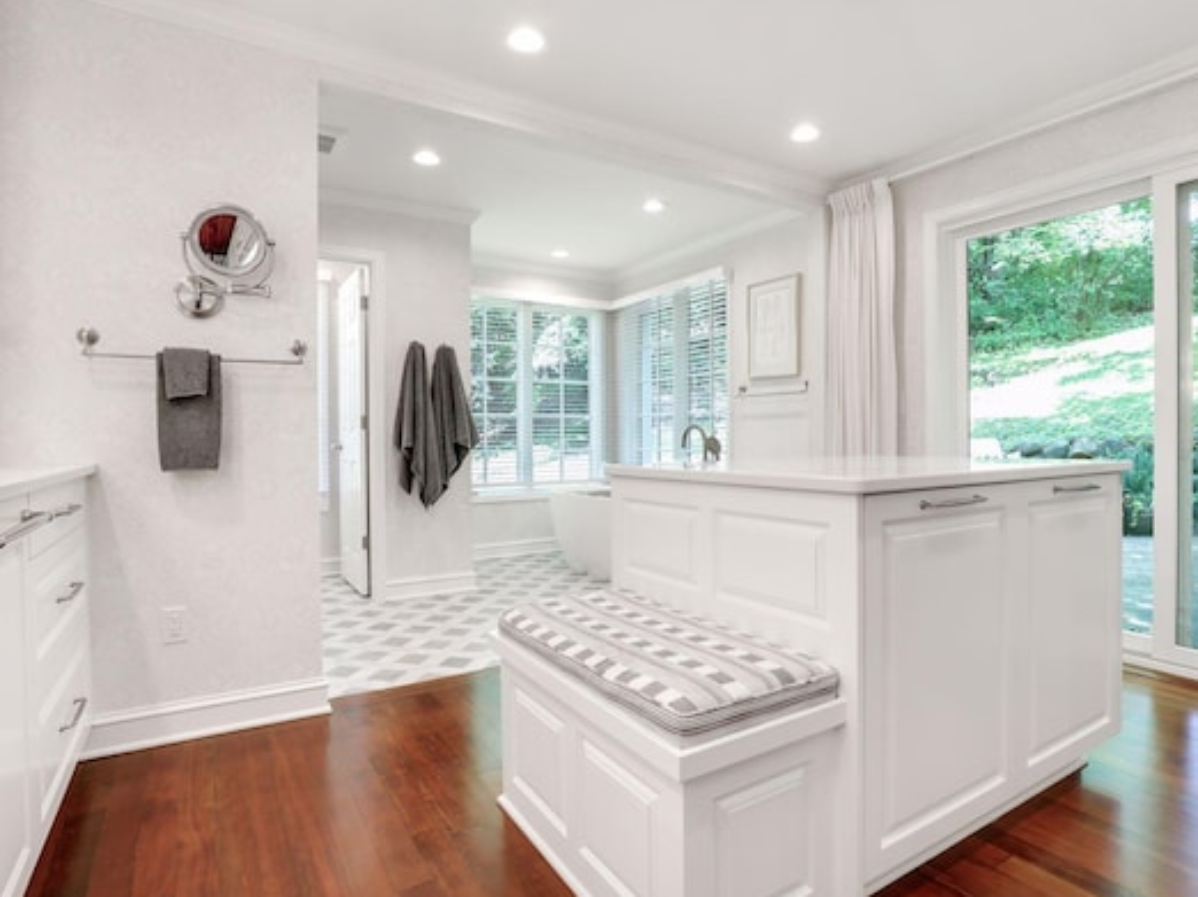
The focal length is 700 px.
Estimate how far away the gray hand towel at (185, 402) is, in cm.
226.2
